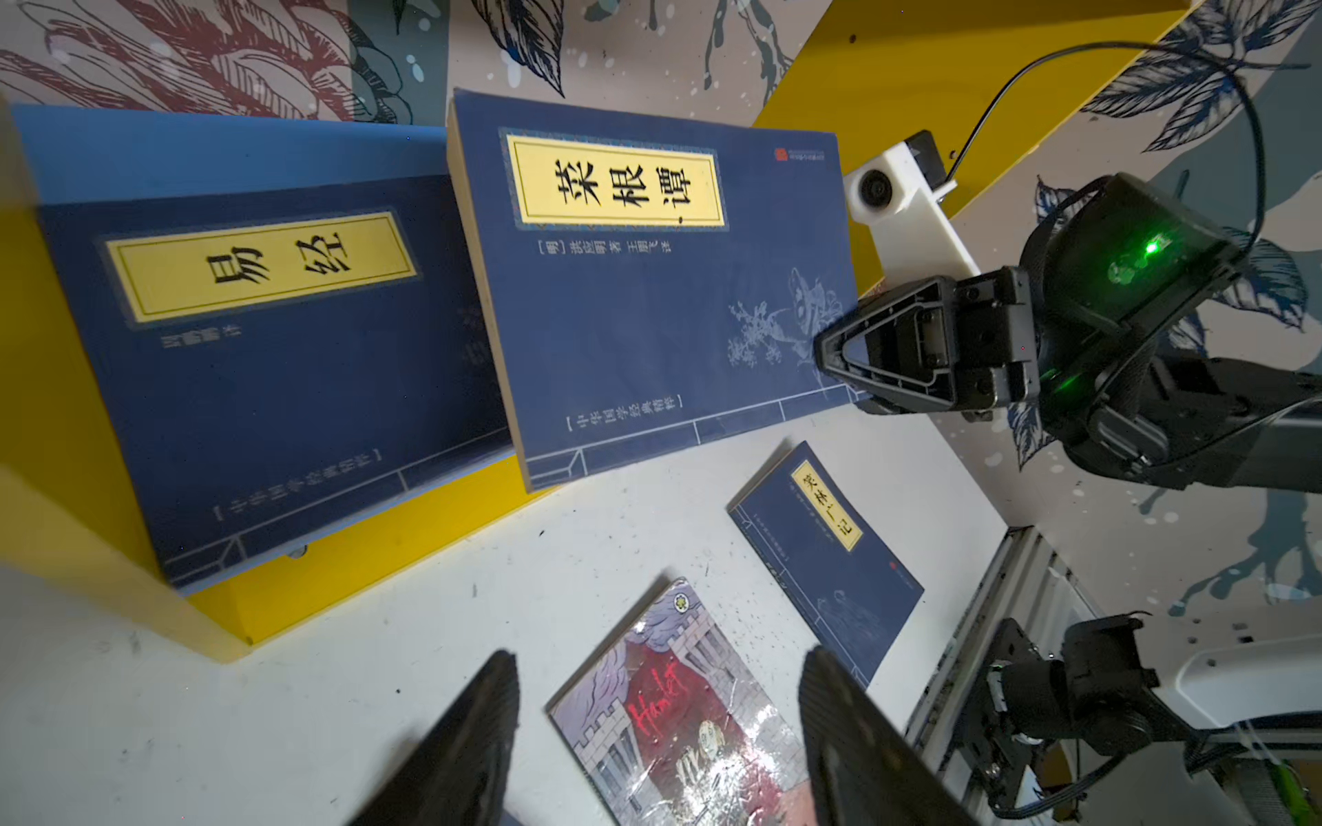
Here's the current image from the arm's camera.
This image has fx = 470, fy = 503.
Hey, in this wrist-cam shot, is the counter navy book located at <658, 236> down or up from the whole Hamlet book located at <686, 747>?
Up.
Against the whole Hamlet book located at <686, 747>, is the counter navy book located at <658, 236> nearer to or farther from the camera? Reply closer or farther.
Closer.
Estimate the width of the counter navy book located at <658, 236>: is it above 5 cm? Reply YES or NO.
YES.
